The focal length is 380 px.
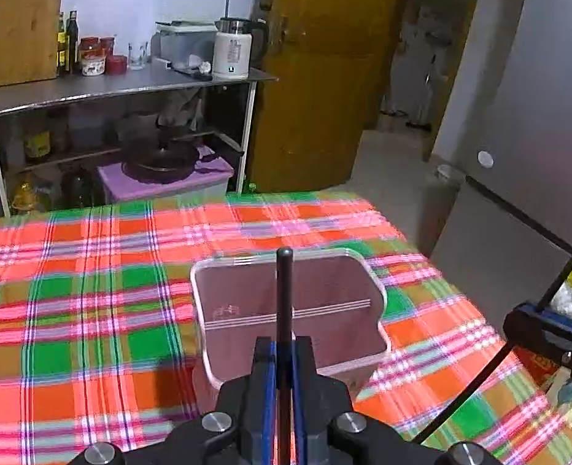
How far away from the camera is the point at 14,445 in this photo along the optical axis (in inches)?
9.17

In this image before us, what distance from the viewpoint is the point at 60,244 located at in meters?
0.475

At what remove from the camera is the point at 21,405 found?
0.877 feet

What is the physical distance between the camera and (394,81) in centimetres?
345.3

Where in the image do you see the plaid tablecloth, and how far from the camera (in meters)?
[45,343], 0.331 meters

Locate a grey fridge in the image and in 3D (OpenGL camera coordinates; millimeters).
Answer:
[555, 115], at (819, 367, -898)

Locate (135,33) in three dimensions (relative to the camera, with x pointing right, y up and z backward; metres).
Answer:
(-0.649, 0.869, -1.382)

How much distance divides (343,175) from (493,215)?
4.286ft

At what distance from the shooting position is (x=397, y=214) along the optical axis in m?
2.207

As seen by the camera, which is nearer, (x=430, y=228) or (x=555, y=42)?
(x=555, y=42)

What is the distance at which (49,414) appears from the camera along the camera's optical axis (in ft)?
0.887

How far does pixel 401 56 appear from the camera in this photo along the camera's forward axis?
3364 mm

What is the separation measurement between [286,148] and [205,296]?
1640mm

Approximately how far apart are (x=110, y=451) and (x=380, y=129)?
3.750m

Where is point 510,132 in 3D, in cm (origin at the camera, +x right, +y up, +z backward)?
(72.3, 33.1, -103.6)

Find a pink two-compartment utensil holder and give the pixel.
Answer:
[291, 312]

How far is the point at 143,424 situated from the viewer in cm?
29.3

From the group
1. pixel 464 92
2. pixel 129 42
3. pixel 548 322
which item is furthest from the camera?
pixel 464 92

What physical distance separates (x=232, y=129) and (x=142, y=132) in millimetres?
406

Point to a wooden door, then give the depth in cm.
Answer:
(328, 23), 159.8 cm

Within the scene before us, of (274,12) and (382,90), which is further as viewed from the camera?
(382,90)
